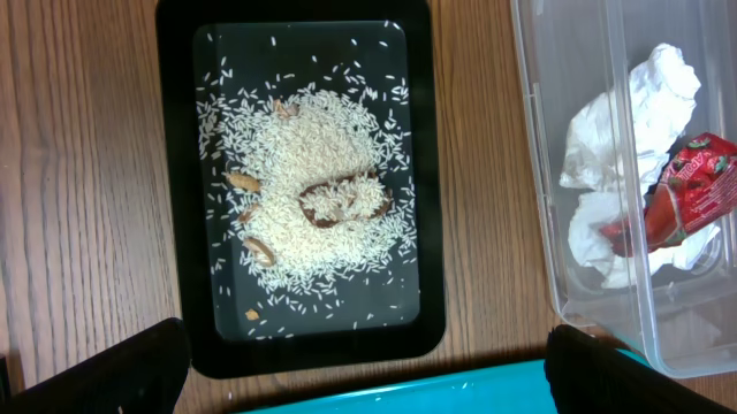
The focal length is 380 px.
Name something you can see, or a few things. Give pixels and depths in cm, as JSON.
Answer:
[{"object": "rice tray", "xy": [173, 173], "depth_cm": 28.2}, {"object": "shiny red wrapper", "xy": [686, 184], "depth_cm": 30.7}]

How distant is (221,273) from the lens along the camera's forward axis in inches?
11.54

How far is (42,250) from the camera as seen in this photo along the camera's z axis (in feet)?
0.910

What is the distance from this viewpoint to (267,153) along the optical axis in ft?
0.956

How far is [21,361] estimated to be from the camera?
279 mm

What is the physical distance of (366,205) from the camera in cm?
29.6

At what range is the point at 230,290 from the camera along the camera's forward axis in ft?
0.967

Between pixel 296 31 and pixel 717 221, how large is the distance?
1.328 ft

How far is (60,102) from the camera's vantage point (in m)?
0.275

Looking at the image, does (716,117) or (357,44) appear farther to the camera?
(716,117)

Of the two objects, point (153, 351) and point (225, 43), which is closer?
point (153, 351)

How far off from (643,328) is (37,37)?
1.519 ft

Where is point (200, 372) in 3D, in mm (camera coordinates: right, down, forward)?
(-133, 128, 291)

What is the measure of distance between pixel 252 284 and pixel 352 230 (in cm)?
9.0

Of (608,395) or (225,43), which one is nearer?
(608,395)

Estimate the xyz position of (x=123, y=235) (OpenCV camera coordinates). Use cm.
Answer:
(-18.9, 2.0, 28.4)

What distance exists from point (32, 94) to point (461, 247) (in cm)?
34.9

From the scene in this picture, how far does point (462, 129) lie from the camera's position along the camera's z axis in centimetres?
31.3
